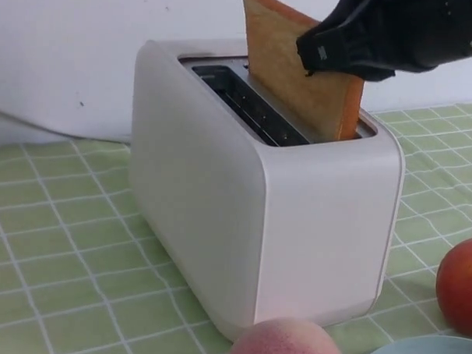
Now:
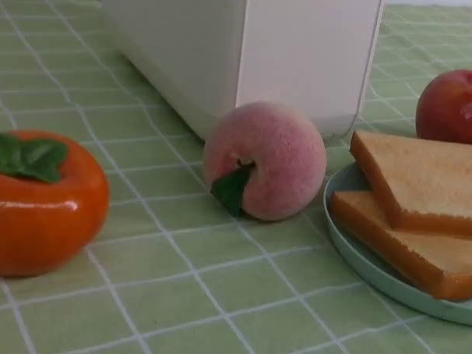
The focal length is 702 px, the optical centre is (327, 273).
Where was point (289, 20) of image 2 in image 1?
[305, 240]
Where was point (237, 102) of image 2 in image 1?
[256, 316]
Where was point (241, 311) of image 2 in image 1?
out of view
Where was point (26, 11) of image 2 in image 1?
[59, 171]
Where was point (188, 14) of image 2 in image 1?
[209, 225]
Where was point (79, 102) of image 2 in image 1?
[107, 290]
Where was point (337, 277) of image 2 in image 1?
out of view
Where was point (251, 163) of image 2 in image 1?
out of view
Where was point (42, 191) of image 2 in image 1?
out of view
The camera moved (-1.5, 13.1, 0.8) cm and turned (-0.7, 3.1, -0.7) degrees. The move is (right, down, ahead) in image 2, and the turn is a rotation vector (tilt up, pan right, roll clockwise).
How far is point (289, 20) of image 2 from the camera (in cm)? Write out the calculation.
Match in image 1: (305, 240)
Lens distortion: small
With the camera's turn undone = (305, 240) rotated by (0.7, -3.1, 0.7) degrees = (267, 231)
Parallax in y = 231 - 20 = 211 px
Pixels from centre = 231 - 273 = -42 px
Depth = (focal length * move down - pixels from centre * move ahead) / parallax = (702 * 13.1 - (-42) * 0.8) / 211 = (9196.2 - (-33.6)) / 211 = 9229.8 / 211 = 43.7 cm
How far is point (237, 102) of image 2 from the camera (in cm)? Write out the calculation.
Match in image 1: (256, 316)
Lens distortion: small
With the camera's turn undone = (256, 316) rotated by (0.7, -3.1, 0.7) degrees = (217, 307)
Parallax in y = 307 - 102 = 205 px
Pixels from centre = 307 - 273 = 34 px
Depth = (focal length * move down - pixels from centre * move ahead) / parallax = (702 * 13.1 - 34 * 0.8) / 205 = (9196.2 - 27.2) / 205 = 9169 / 205 = 44.7 cm
